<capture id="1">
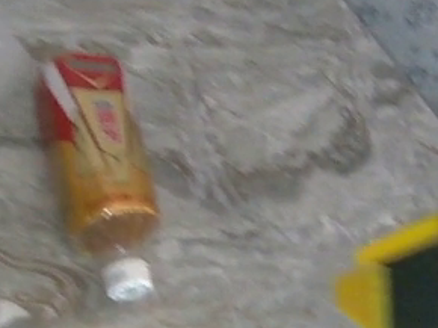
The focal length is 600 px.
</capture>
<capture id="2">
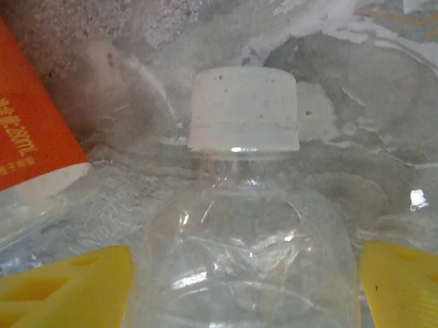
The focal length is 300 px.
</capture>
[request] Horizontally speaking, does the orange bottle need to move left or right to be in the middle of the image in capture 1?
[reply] right
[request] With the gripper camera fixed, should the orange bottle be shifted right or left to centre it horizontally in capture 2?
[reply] right
